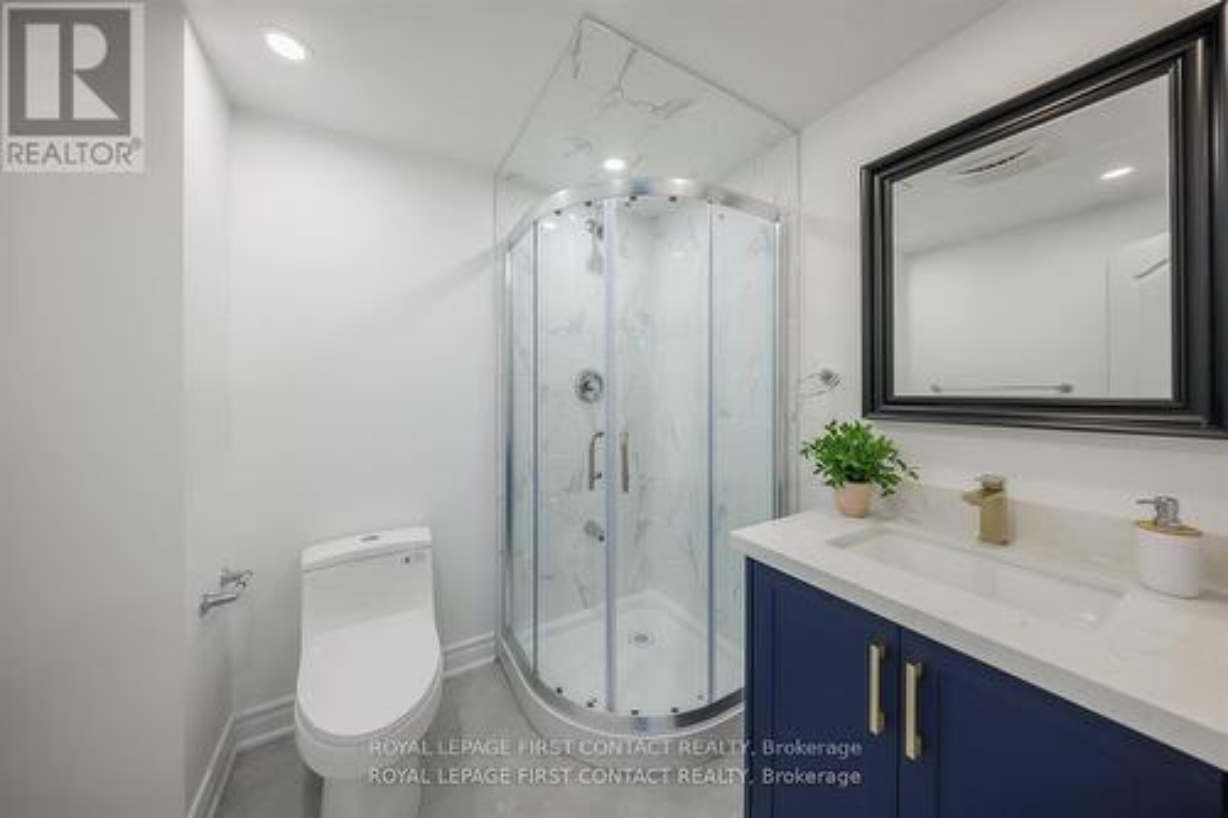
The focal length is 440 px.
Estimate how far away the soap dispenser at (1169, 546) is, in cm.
85.8
